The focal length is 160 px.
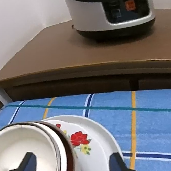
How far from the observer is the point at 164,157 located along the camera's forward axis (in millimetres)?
166

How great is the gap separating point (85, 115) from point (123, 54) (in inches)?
5.46

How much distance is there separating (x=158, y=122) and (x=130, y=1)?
229mm

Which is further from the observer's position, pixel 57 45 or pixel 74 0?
pixel 57 45

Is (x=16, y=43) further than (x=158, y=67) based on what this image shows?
Yes

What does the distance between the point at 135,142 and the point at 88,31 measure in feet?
0.814

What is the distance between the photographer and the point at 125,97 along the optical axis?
0.264 m

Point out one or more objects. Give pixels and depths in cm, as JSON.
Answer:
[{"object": "brown cabinet", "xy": [127, 53], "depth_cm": 29.3}]

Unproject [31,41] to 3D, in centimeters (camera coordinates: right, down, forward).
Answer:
(-19.9, -17.5, 56.1)

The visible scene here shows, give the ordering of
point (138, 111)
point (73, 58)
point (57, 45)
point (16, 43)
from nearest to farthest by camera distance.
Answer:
1. point (138, 111)
2. point (73, 58)
3. point (57, 45)
4. point (16, 43)

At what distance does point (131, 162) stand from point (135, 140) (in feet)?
0.106

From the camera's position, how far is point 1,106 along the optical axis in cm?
40.9

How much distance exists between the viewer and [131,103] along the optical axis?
0.249 metres

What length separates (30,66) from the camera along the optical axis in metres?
0.373

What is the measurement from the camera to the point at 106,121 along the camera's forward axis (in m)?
0.236

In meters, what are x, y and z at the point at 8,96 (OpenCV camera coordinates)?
(-0.238, 0.028, 0.446)

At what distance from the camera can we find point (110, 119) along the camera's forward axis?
0.776 ft

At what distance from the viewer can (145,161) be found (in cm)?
17.0
